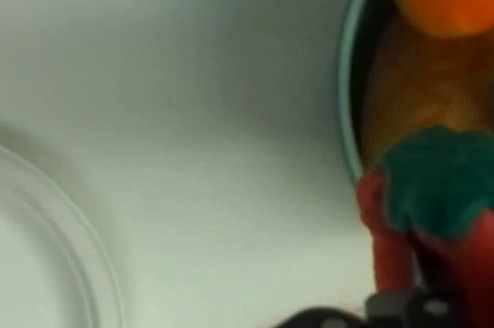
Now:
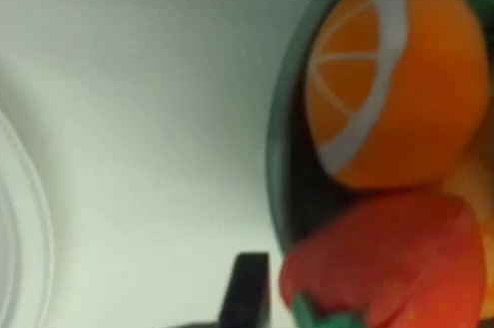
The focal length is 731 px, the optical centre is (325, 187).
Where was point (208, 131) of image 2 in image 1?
[217, 144]
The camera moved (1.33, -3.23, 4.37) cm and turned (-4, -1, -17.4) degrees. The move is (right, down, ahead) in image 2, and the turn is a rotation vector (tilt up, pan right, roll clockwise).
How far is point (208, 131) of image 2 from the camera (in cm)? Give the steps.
Same point in image 1: (217, 144)
Lens distortion: small
Without the rotation = (217, 144) rotated by (4, 1, 17.4) degrees = (255, 65)
Parallax in y = 65 − 131 = -66 px
Pixels from centre = 65 − 187 = -122 px
Depth = (focal length × move down − pixels from centre × move ahead) / parallax = (731 × (-3.23) − (-122) × 4.37) / (-66) = (-2361.13 − (-533.14)) / (-66) = -1827.99 / (-66) = 27.7 cm
